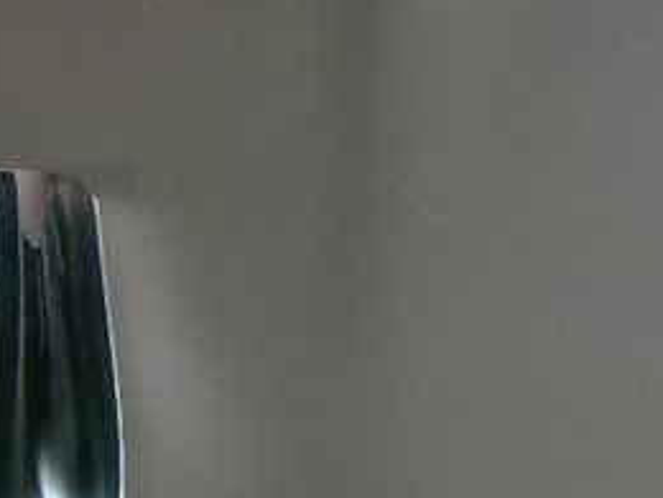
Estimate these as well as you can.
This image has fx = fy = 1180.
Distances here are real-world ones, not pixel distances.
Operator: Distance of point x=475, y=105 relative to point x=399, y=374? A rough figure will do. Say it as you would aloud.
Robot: Three inches.
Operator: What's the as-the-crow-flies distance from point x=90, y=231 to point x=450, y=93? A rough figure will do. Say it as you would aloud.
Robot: Four inches.
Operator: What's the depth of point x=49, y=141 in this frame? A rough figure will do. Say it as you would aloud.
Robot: Fourteen inches.
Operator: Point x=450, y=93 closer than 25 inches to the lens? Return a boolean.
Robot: True
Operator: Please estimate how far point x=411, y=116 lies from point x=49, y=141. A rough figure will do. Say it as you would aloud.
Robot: Four inches.
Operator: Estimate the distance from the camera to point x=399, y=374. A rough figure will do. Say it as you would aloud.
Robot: Thirteen inches.
